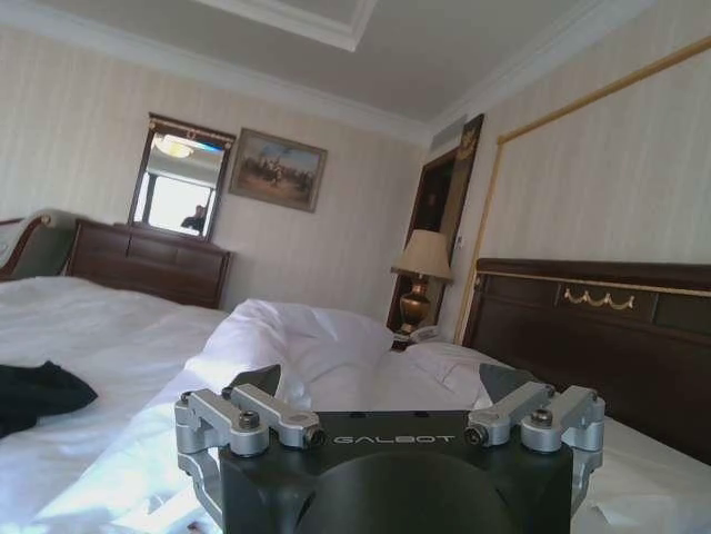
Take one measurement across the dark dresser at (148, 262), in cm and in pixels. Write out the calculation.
Physical size ≈ 112.5 cm
Edges: (74, 245), (224, 280)
Apparent size = sqrt((224 - 74)^2 + (280 - 245)^2) = 154 px
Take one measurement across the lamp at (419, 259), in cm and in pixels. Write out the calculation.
Physical size ≈ 56.9 cm
Edges: (415, 229), (428, 313)
Apparent size = sqrt((428 - 415)^2 + (313 - 229)^2) = 85 px
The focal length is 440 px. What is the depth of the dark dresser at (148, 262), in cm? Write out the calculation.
Depth = focal length * physical size / apparent size = 440 * 112.5 / 154 = 321.4 cm
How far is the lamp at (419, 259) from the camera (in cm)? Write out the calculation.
Depth = focal length * physical size / apparent size = 440 * 56.9 / 85 = 294.5 cm
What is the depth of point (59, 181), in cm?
361.2
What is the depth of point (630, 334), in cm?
145.5
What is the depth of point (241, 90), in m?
3.870
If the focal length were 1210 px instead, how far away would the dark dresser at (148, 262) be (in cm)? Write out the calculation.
Depth = focal length * physical size / apparent size = 1210 * 112.5 / 154 = 883.9 cm
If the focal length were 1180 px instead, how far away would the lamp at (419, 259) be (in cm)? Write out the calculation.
Depth = focal length * physical size / apparent size = 1180 * 56.9 / 85 = 789.9 cm
